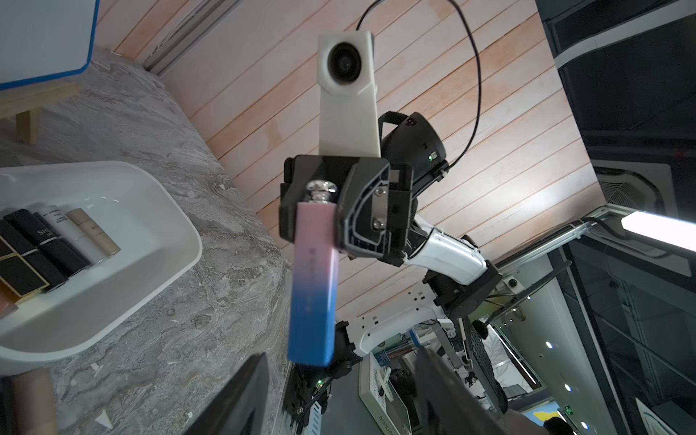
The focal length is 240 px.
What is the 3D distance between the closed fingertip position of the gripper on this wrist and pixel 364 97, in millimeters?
135

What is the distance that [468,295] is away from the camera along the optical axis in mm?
435

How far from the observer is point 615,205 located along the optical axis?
2.357 ft

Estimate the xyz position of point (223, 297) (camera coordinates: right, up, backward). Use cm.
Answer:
(-22.1, -13.2, -45.7)

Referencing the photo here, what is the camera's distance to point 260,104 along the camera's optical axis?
68.0 cm

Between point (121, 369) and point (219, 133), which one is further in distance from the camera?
point (219, 133)

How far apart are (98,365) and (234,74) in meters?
0.653

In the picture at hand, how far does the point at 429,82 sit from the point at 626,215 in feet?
2.121

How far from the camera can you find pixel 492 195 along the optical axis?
2.470 ft

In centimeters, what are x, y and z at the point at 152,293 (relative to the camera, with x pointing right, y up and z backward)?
(-21.8, -7.6, -28.1)

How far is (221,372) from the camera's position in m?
0.375

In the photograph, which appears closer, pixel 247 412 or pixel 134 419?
pixel 247 412

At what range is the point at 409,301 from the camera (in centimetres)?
49.6

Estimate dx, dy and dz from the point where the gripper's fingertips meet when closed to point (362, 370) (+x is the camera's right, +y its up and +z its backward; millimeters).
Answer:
(66, -391, -681)

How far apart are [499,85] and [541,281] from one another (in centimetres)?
53.6

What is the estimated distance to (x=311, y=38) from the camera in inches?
25.21

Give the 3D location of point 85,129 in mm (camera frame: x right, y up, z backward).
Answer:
(-401, 137, -381)

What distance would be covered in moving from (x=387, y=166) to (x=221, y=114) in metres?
0.696

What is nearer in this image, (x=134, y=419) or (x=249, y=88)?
(x=134, y=419)

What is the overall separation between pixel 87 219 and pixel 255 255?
1.139ft

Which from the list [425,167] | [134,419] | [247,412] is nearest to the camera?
[247,412]

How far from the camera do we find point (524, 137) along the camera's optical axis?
70.7 centimetres

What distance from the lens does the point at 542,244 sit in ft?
2.495

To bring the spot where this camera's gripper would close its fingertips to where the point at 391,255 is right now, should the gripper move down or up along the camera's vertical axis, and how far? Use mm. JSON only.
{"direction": "up", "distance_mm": 27}

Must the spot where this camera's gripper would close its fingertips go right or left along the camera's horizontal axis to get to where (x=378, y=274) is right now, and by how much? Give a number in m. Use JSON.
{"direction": "right", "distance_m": 0.125}

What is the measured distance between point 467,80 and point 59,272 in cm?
87.1

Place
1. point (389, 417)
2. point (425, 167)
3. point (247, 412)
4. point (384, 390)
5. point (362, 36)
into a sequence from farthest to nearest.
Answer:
1. point (384, 390)
2. point (389, 417)
3. point (425, 167)
4. point (362, 36)
5. point (247, 412)
